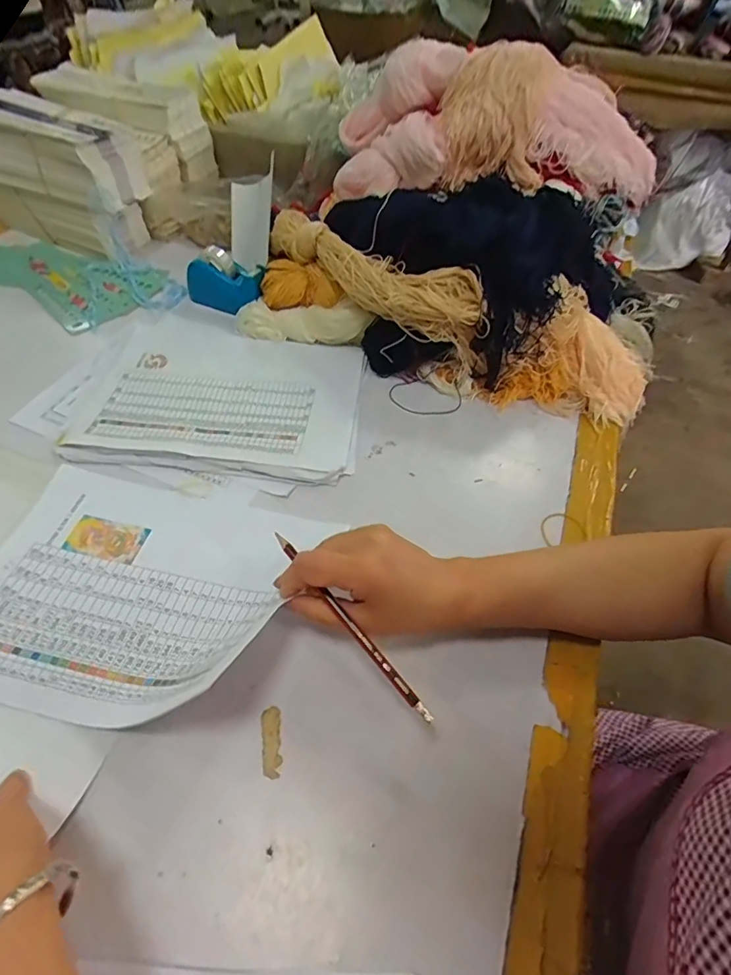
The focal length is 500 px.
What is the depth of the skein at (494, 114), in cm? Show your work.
Edge pixels: (341, 143), (652, 151)
Real span across the view ≈ 37.6 cm
Apparent span = √((652 − 341)² + (151 − 143)²) = 311 px
Distance from the camera = focal length × real span ÷ apparent span = 500 × 37.6 ÷ 311 = 60.5 cm
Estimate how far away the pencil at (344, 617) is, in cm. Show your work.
Edge pixels: (274, 534), (431, 722)
Real span across the view ≈ 17.8 cm
Apparent span = √((431 − 274)² + (722 − 534)²) = 245 px
Distance from the camera = focal length × real span ÷ apparent span = 500 × 17.8 ÷ 245 = 36.3 cm
